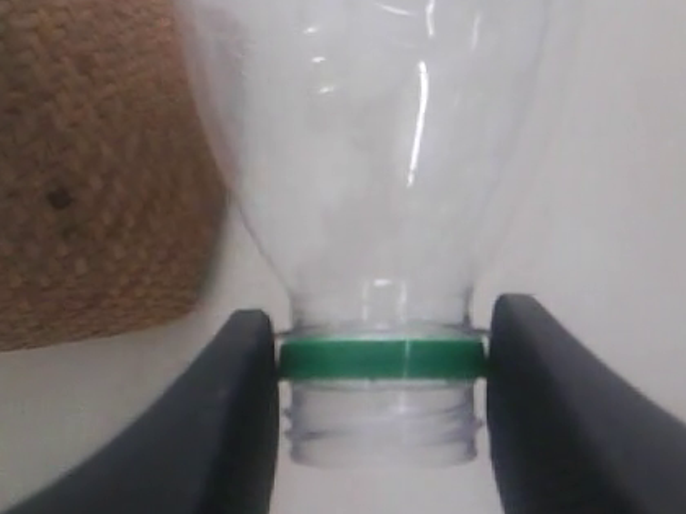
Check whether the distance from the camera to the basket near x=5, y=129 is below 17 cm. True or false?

false

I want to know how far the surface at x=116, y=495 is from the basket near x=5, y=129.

23.0 cm

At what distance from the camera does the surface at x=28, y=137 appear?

28.7 cm

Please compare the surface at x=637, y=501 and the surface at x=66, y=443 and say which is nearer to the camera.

the surface at x=637, y=501

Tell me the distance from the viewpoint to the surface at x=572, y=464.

8.9 cm

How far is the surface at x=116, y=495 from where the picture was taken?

7.9 cm

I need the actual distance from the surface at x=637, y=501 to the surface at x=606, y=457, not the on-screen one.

0.8 cm

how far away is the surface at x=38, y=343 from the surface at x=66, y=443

8.6 cm

